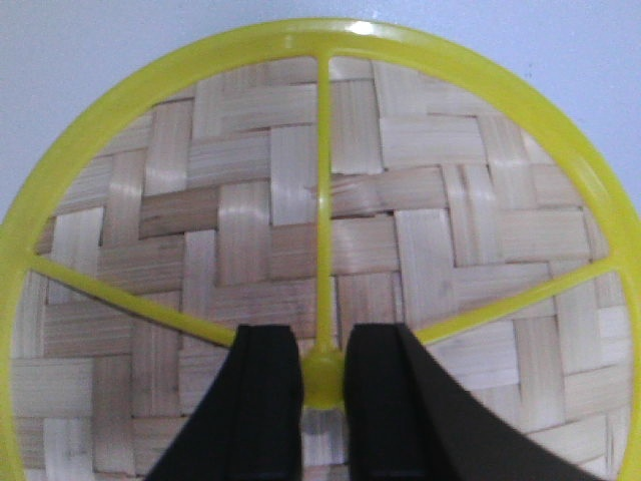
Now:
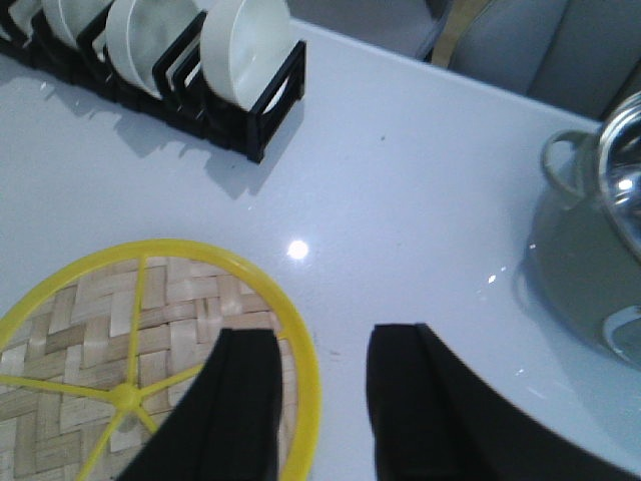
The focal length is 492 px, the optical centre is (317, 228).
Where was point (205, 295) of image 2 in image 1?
[461, 157]
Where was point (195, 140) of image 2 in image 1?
out of view
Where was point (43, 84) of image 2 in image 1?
out of view
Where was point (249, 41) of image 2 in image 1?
out of view
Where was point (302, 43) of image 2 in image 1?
out of view
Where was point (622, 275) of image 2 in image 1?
out of view
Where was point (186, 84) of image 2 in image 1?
out of view
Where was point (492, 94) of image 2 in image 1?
out of view
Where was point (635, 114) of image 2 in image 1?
out of view
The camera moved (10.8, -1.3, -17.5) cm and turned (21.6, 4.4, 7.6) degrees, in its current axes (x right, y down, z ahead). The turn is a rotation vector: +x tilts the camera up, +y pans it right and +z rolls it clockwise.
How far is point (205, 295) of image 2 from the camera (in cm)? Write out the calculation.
In image 1: (461, 157)
Lens distortion: small
Corrected for the turn = (461, 157) rotated by (-21.6, -4.4, -7.6) degrees = (424, 328)
Shift in x = 424 - 205 = 219 px
Pixels from centre = 424 - 317 = 107 px
Depth = (focal length * move right - pixels from centre * move ahead) / shift = (492 * 10.8 - 107 * (-17.5)) / 219 = (5313.6 - (-1872.5)) / 219 = 7186.1 / 219 = 32.8 cm
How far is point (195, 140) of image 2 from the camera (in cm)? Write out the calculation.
In image 1: out of view, so can't triangulate
Depth ≈ 57.5 cm
